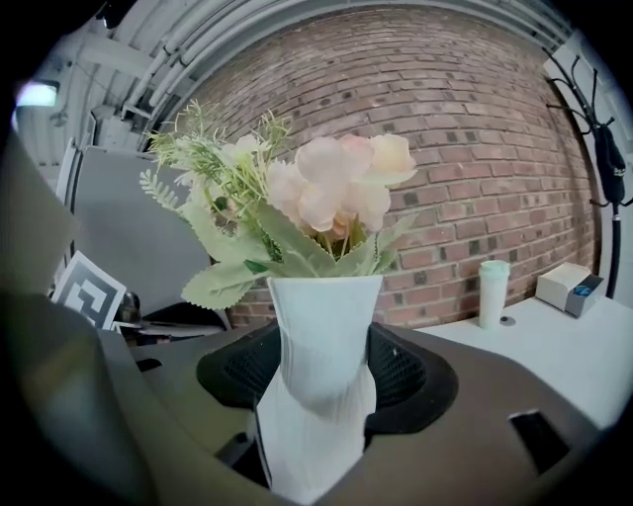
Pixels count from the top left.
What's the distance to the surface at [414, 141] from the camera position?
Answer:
342 millimeters
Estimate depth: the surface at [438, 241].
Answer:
365 millimeters
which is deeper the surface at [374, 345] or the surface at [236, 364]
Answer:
The surface at [374, 345]
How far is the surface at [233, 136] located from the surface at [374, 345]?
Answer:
834 millimeters
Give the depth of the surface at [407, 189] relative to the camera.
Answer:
373 millimeters
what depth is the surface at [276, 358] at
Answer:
80 millimeters
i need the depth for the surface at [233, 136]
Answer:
518 millimeters
